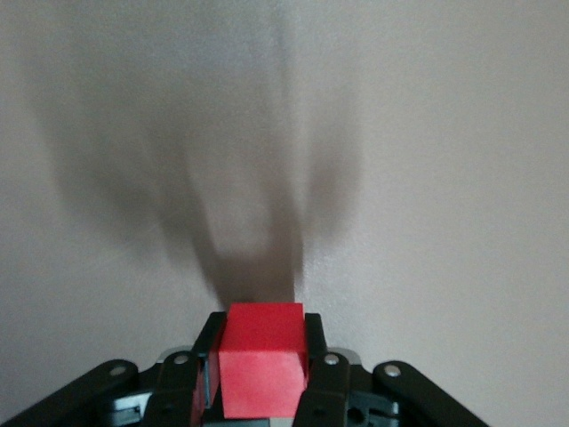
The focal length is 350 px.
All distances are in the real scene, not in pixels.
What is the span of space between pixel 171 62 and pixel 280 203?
81 mm

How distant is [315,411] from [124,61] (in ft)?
0.510

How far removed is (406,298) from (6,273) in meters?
0.214

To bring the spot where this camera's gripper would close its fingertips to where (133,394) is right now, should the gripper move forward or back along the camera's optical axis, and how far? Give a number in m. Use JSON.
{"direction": "back", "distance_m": 0.058}

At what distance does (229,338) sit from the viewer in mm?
138

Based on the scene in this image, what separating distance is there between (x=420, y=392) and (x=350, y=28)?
142 millimetres

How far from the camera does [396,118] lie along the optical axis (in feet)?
0.525

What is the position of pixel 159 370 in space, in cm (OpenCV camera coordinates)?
(-4.4, 5.3, 11.8)

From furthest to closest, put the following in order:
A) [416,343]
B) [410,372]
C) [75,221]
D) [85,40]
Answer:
[416,343] > [75,221] > [85,40] > [410,372]

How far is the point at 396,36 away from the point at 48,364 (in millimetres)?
253

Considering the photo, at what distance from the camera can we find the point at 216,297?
7.39 inches

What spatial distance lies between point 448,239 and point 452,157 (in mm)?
43

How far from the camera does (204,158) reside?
0.164 meters

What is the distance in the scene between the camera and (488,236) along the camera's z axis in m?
0.179

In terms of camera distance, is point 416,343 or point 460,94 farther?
point 416,343

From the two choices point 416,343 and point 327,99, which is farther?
point 416,343

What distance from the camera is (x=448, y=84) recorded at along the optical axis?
15.5cm

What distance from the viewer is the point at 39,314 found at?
0.188m

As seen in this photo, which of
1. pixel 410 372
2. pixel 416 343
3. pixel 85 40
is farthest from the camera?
pixel 416 343

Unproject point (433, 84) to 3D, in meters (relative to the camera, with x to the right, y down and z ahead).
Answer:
(0.066, -0.061, 0.155)

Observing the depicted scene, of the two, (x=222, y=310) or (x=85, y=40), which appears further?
(x=222, y=310)

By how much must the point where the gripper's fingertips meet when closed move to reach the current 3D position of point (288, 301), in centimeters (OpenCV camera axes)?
(1.1, -1.6, 2.7)

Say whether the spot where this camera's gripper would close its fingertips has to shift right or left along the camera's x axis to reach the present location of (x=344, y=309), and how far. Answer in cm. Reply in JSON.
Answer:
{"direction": "right", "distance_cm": 4.3}

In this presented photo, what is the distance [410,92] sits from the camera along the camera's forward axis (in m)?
0.156

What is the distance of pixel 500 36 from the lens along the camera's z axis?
0.494 feet

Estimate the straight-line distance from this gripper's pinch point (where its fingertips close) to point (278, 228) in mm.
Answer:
58

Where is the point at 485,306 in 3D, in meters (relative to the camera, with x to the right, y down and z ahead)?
(0.112, 0.050, 0.193)
